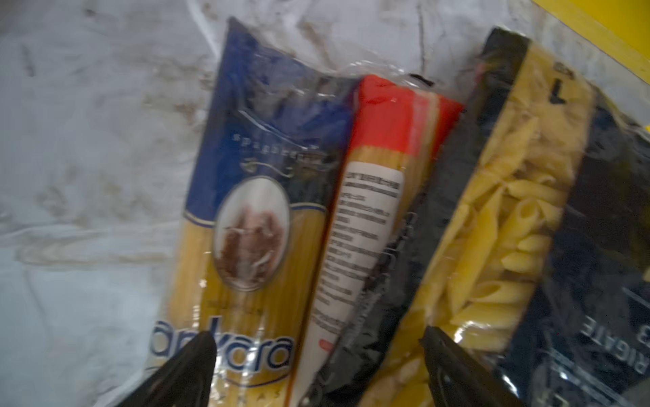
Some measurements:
### What advance is still needed to bring the fingertips level with the red-ended pack located at (380, 197), in centimeters?
5.7 cm

### How far forward of the tool tip is the dark-blue ankara pack located at (253, 226), along the tool axis, in centimeters?
4.2 cm

### Determine, in the wrist camera frame, whether the TCP must shift up or down to point straight at the red-ended pack located at (380, 197).
up

### How far is the red-ended pack located at (380, 197) laterally from where the fingertips are, in centimeters?
3.5 cm to the right

